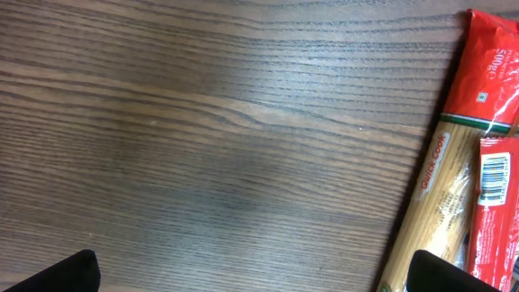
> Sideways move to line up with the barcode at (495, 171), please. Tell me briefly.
Estimate: 14.9 cm to the right.
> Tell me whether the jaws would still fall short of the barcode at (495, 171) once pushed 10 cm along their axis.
No.
